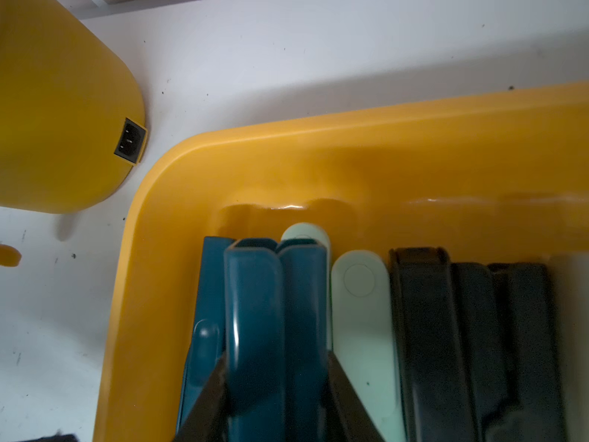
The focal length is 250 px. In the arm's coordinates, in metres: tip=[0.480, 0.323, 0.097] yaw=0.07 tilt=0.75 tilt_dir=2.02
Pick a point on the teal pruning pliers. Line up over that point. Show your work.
Teal pruning pliers: at (270, 309)
Spot straight below the gripper: (279, 363)
Offset right in the picture ≈ 0.008 m (measured in the arm's xy plane; from this camera angle, the point appears left of the landing spot)
Offset up in the picture ≈ 0.022 m
Picture right, in the arm's axes = (cos(yaw), sin(yaw)) = (cos(0.07), sin(0.07)) = (0.998, 0.070)
Picture up, in the arm's axes = (-sin(yaw), cos(yaw)) = (-0.070, 0.998)
Move = offset right · picture right + offset up · picture up = 0.008 · (0.998, 0.070) + 0.022 · (-0.070, 0.998) = (0.006, 0.023) m
Goal = tip + move = (0.480, 0.323) + (0.006, 0.023) = (0.486, 0.346) m
Length of the move = √(0.006² + 0.023²) = 0.024 m
Lined up already (within 0.02 m)? 0.024 ≥ 0.02, so no
